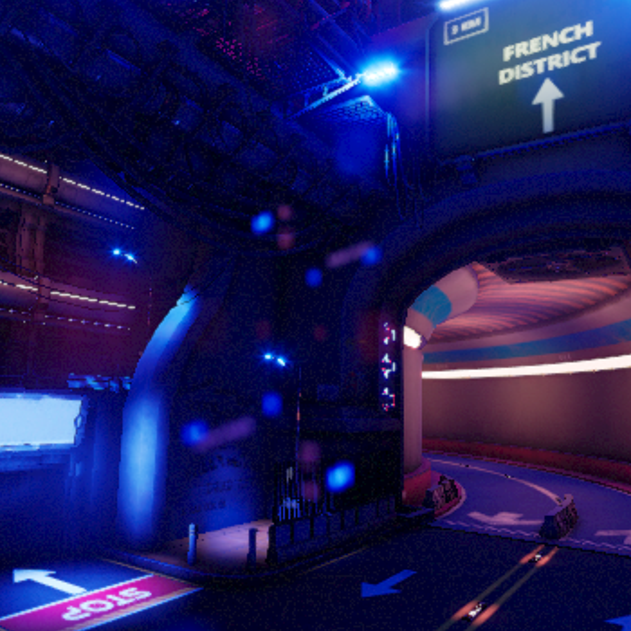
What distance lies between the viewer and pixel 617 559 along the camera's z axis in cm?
1865

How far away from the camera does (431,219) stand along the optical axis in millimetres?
21705

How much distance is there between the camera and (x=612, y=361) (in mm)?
41932

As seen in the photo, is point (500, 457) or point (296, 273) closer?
point (296, 273)

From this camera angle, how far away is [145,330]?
25603 mm

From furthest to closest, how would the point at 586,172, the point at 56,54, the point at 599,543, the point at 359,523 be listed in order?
the point at 599,543 → the point at 359,523 → the point at 586,172 → the point at 56,54

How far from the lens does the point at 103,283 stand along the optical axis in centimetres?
2611

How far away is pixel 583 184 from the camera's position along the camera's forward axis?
1931 cm

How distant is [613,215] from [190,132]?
1427 cm

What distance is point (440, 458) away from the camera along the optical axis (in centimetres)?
5289

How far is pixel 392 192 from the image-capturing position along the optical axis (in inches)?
849

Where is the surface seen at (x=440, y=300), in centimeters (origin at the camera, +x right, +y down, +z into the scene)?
(644, -75, 3023)

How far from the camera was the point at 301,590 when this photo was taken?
47.0ft

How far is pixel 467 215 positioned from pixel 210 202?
1017 cm

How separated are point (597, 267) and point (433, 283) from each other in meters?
7.89

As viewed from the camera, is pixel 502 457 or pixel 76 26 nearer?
pixel 76 26

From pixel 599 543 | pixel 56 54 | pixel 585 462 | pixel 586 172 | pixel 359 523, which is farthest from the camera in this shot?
pixel 585 462

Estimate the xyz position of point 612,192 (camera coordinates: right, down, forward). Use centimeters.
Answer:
(974, -404, 1954)

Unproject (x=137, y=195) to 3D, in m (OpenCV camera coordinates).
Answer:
(-4.28, -2.85, 13.75)

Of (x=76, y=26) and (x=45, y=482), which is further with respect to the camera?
(x=45, y=482)

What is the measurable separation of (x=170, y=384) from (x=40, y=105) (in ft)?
29.7

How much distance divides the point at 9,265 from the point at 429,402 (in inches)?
1913

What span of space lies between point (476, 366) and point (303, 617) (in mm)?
47761
